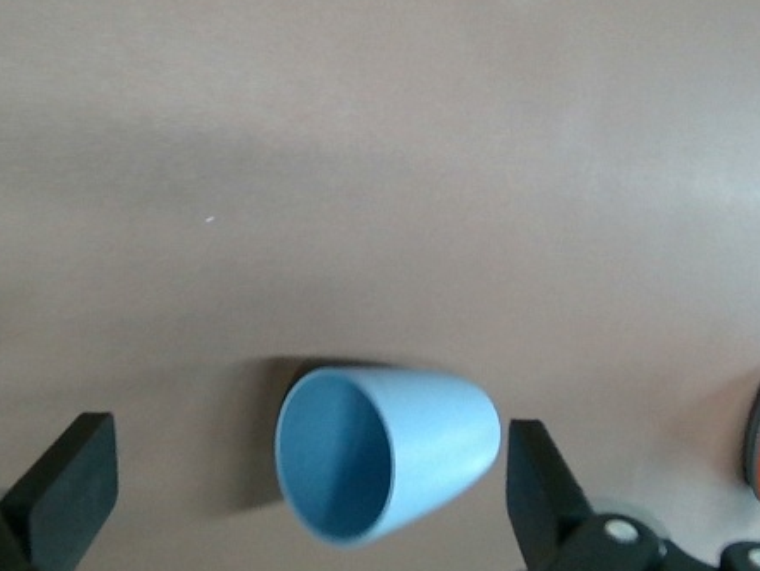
Q1. Does a 10 cm opening suffice to grasp the light blue cup across its width? Yes or no?
A1. Yes.

